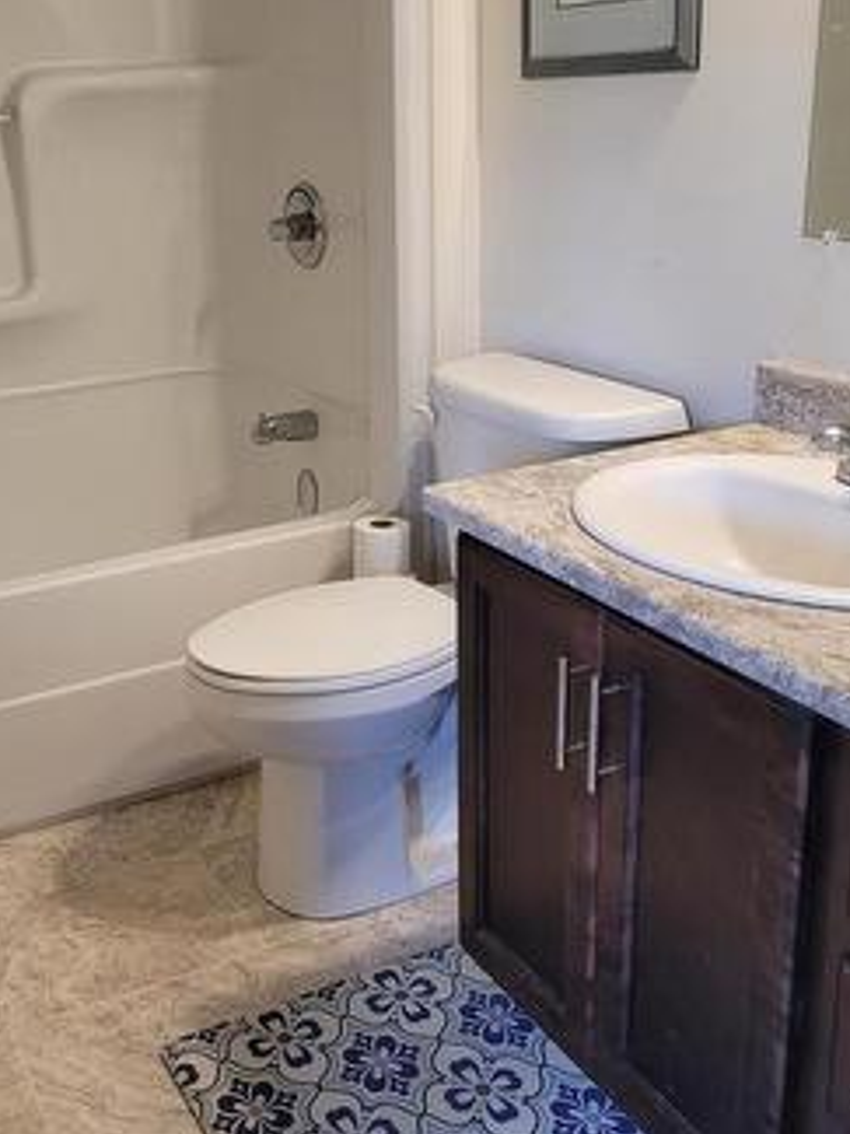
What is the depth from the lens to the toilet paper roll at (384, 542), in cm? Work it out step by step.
Edges: (380, 514), (380, 577)
Actual size across the line of sight ≈ 11.2 cm
Size in the image = 577 - 514 = 63 px
Focal length ≈ 1300 px
Depth = focal length × actual size / size in the image = 1300 × 11.2 / 63 = 231.1 cm
